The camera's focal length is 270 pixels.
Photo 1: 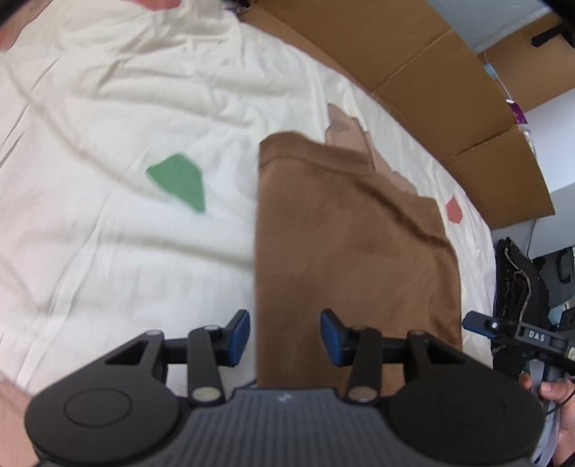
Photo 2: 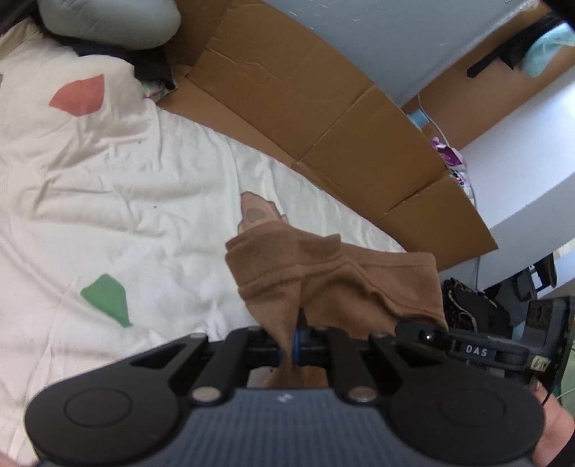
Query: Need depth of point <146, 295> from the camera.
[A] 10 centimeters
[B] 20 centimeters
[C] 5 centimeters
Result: [B]
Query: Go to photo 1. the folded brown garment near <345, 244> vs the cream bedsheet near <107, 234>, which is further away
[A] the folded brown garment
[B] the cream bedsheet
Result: [A]
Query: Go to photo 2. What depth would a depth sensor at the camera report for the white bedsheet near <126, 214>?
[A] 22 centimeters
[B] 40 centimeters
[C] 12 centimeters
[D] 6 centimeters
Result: [A]
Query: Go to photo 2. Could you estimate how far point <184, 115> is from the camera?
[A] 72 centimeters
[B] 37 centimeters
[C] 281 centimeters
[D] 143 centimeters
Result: [B]
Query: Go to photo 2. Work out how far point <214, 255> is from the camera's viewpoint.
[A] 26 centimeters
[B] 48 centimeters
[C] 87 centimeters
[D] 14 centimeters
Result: [A]
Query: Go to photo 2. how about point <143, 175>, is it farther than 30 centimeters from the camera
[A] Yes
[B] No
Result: [B]
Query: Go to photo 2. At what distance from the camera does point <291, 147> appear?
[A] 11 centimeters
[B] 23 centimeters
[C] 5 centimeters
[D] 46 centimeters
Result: [D]
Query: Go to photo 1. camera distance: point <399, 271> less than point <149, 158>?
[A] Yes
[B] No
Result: [B]
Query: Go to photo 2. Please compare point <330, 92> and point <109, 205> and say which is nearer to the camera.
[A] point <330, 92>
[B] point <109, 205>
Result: [B]
